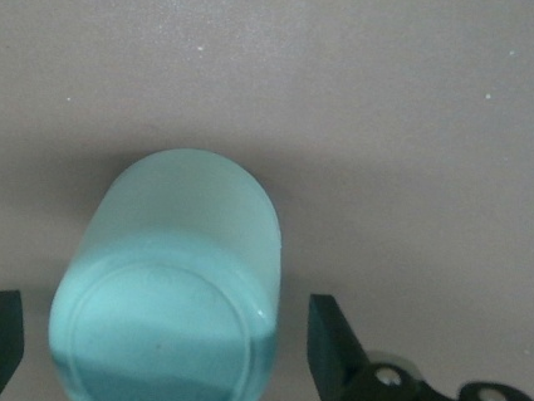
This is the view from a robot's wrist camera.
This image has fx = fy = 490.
What distance separates the pale green cup at pixel (170, 318) from the camera? In metres, please. Reply in plain English. The pale green cup at pixel (170, 318) appears at a camera distance of 0.108 m.
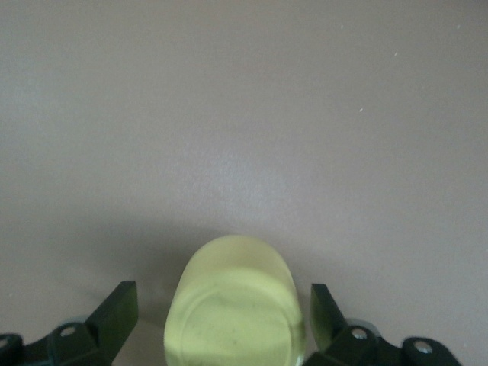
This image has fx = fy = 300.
What distance separates the yellow cup at pixel (235, 301) from the camera? In metres, please. Reply in plain English. The yellow cup at pixel (235, 301) appears at a camera distance of 0.114 m.
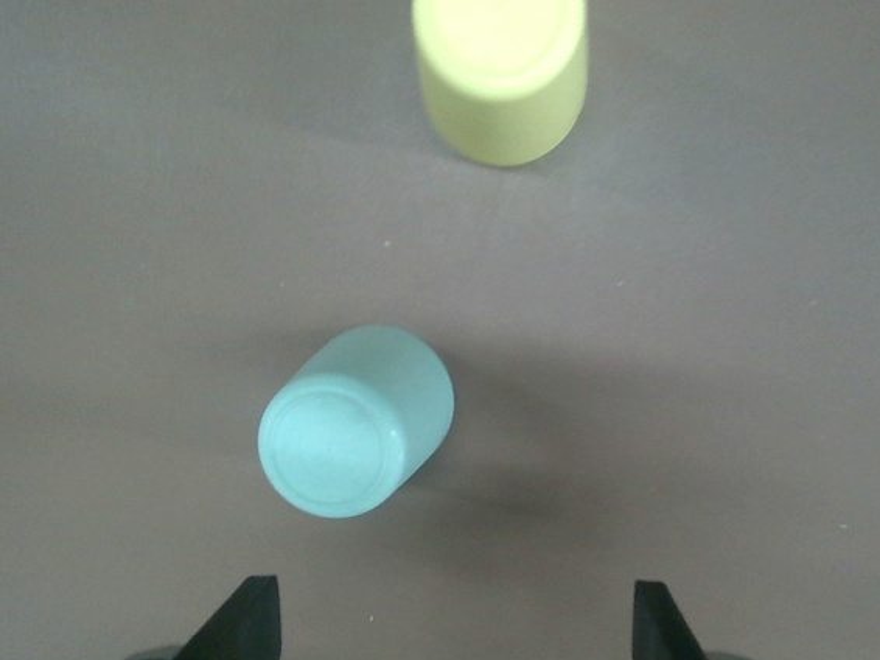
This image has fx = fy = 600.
What distance separates the green cup at pixel (355, 421) from the camera? In metres, please. Reply in plain English. The green cup at pixel (355, 421) appears at a camera distance of 0.214 m.
